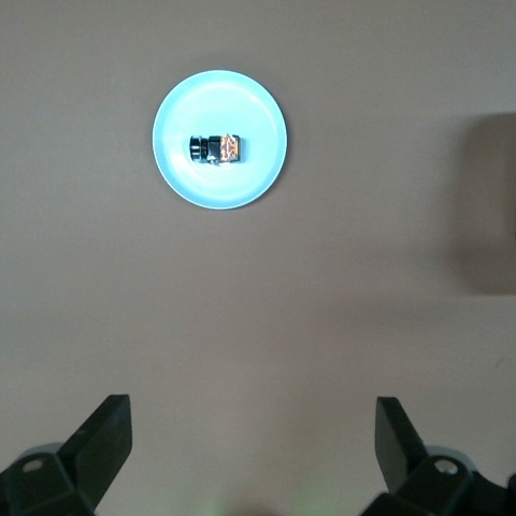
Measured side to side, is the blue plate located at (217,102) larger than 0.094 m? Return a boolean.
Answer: true
